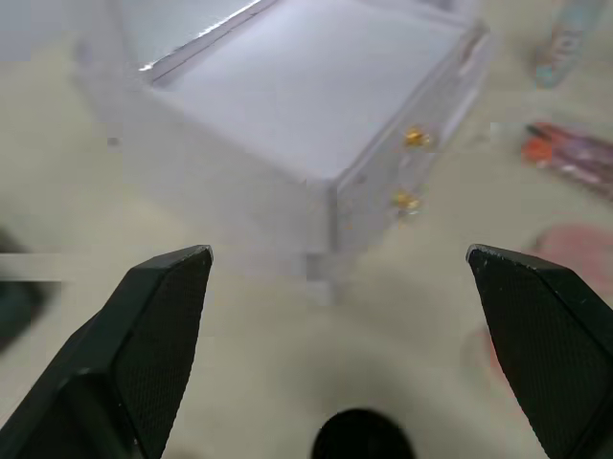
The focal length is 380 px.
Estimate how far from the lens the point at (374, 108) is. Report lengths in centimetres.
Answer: 17.8 centimetres
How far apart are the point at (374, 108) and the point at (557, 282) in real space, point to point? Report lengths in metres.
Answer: 0.127 metres
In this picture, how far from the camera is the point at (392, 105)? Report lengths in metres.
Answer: 0.178 metres
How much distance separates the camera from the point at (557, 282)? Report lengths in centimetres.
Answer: 7.1 centimetres
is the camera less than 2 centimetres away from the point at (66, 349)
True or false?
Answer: false
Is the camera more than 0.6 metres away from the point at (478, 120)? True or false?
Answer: false
